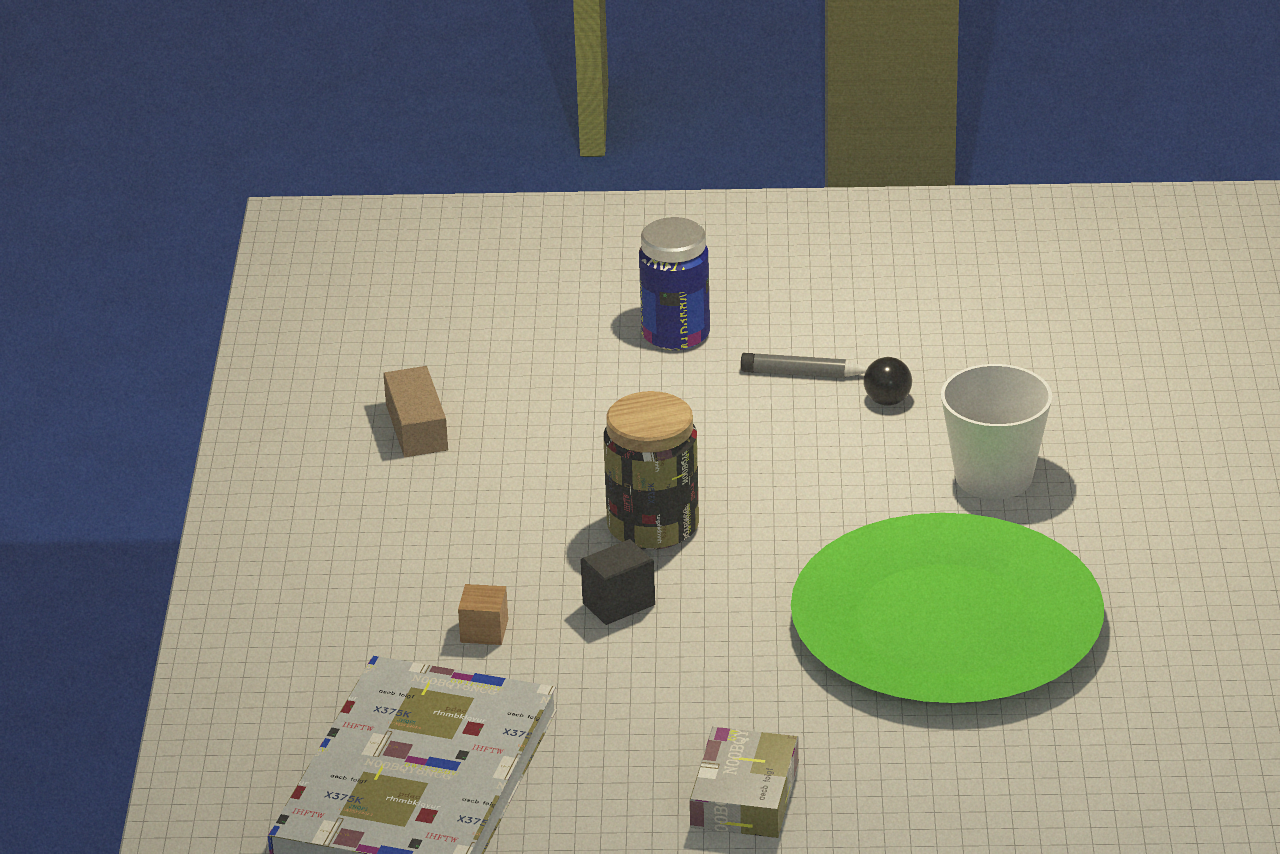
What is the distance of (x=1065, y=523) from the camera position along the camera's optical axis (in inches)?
121.12

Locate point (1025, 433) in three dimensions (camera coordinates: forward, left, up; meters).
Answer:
(3.062, -0.315, -0.005)

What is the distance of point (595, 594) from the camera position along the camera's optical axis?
2.977 m

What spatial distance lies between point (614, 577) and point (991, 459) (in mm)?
342

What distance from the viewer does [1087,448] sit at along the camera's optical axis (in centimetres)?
316.3

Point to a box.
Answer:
[415, 411]

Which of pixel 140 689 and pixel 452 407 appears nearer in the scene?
pixel 452 407

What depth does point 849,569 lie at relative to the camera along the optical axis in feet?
9.891

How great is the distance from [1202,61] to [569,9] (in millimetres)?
861

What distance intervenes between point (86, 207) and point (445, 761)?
2.066 m

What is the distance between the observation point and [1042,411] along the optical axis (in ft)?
10.052

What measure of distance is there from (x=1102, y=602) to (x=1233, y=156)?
1898 millimetres

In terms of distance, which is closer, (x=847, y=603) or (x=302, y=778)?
(x=302, y=778)

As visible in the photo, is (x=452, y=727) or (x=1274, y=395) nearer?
(x=452, y=727)

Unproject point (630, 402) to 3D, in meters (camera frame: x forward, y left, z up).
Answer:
(3.040, 0.008, 0.020)

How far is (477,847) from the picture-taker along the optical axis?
274.7cm

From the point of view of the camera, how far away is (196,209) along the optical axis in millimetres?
4720

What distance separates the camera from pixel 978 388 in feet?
10.261

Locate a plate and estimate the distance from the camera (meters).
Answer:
(947, 607), 2.981 meters
